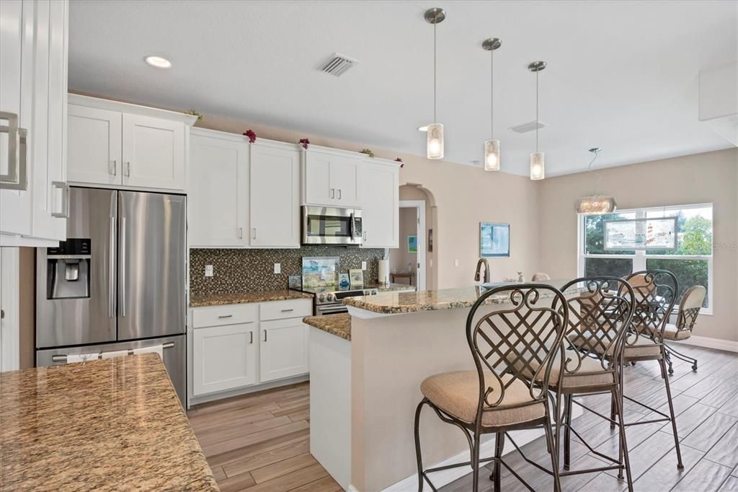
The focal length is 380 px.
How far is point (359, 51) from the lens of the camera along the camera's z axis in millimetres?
2586

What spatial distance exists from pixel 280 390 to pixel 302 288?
1078 mm

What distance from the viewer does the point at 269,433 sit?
9.02 ft

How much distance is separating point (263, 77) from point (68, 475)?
114 inches

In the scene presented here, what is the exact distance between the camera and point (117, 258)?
2793mm

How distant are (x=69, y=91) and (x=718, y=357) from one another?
7365 mm

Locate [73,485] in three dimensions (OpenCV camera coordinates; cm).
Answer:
(-52, 42, 66)

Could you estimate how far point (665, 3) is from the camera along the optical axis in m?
2.08

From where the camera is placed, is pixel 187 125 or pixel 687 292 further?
pixel 687 292

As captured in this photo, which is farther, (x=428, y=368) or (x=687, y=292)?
(x=687, y=292)

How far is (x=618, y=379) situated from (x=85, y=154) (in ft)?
12.2

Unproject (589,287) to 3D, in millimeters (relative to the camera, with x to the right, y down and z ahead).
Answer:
(1382, 260, 2359)

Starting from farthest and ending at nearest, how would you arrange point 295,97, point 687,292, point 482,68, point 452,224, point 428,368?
1. point 452,224
2. point 687,292
3. point 295,97
4. point 482,68
5. point 428,368

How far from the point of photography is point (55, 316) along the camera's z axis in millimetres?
2629

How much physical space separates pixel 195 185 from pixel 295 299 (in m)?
1.40

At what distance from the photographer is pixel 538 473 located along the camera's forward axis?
7.23 feet

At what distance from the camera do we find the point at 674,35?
2.40m

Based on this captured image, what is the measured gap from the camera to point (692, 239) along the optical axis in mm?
5367

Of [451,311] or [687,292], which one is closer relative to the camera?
[451,311]

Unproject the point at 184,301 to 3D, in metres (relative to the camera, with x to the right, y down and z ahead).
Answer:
(-1.50, 0.45, 3.06)

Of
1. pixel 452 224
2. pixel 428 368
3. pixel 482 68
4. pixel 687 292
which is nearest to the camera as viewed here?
pixel 428 368

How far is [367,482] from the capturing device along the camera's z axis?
1.90 m

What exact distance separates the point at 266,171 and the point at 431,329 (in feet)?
8.28
